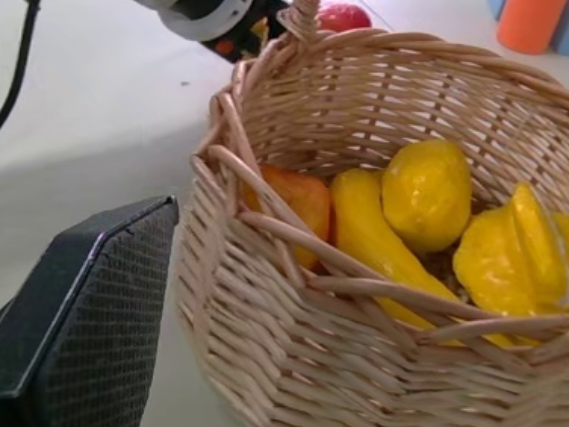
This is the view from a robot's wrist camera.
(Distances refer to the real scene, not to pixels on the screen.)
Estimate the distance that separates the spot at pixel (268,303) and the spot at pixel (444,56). About 0.177 m.
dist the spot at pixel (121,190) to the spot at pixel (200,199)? About 0.142 m.
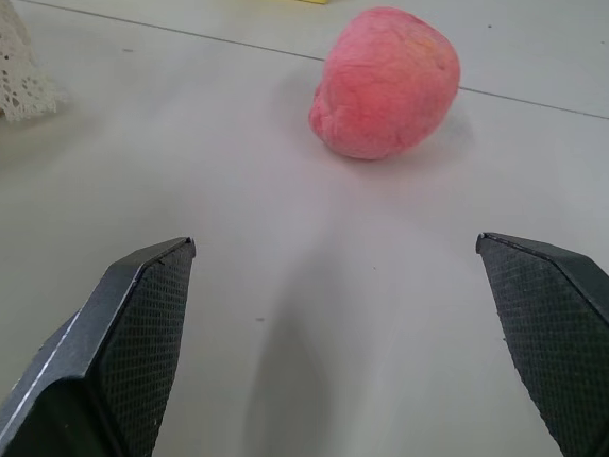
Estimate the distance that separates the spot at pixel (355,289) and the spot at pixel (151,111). About 0.147 m.
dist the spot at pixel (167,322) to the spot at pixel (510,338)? About 0.070 m.
